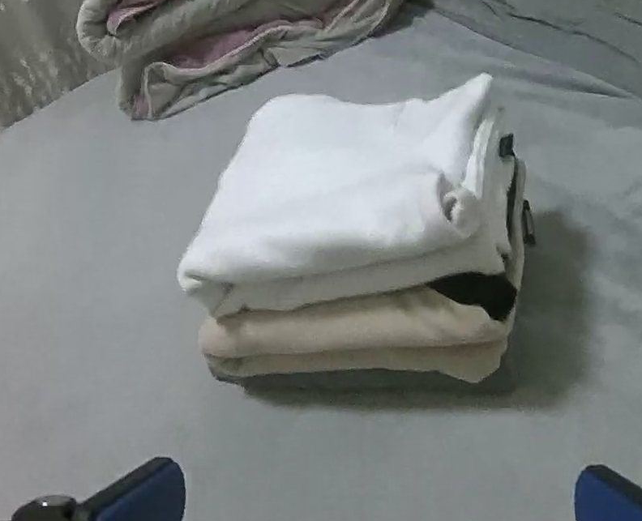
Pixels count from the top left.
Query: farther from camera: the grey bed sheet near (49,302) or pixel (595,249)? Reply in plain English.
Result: The grey bed sheet near (49,302), by depth.
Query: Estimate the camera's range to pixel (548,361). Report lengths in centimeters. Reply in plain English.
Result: 29.8 cm from the camera.
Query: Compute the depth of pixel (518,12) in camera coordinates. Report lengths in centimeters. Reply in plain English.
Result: Estimated at 68.0 cm.
